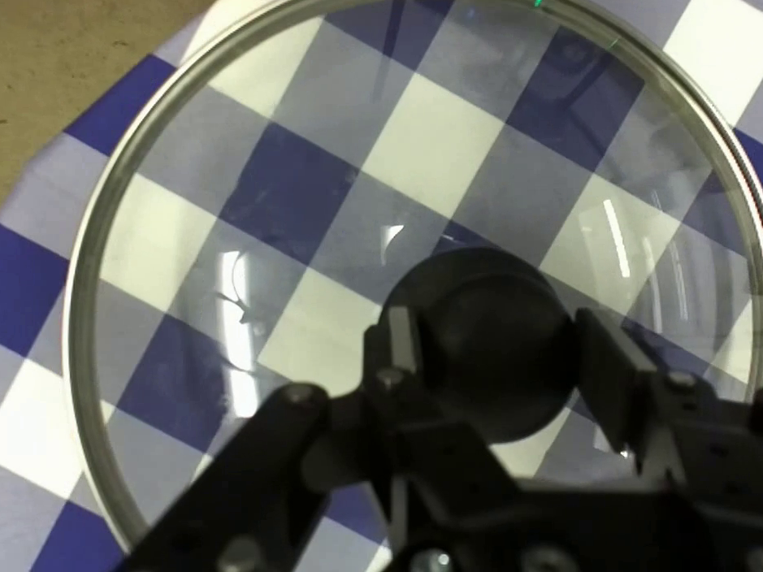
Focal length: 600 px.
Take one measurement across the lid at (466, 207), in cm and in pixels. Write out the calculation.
Real size: about 23.2 cm
Endpoints: (67, 303), (736, 143)
Size in pixels = sqrt((736 - 67)^2 + (303 - 143)^2) = 688 px
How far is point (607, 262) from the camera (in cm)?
23.8
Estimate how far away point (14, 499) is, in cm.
24.3
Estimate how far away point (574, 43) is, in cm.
22.5
